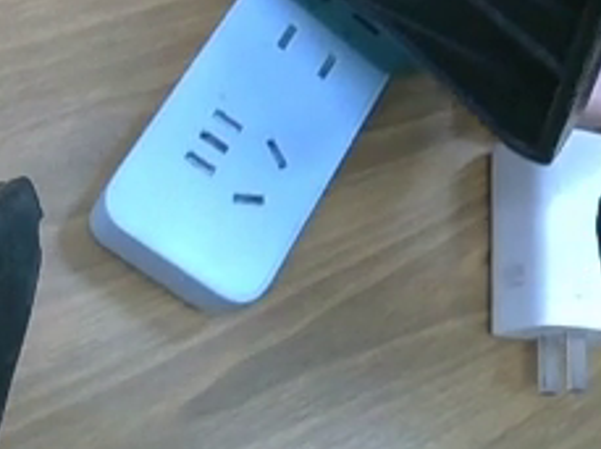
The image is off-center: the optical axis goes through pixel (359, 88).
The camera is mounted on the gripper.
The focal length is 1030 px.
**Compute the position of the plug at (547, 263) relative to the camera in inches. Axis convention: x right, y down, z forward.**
(2.0, 1.8, 10.8)

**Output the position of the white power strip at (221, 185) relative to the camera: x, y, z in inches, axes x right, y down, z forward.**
(-1.3, 0.9, 9.4)

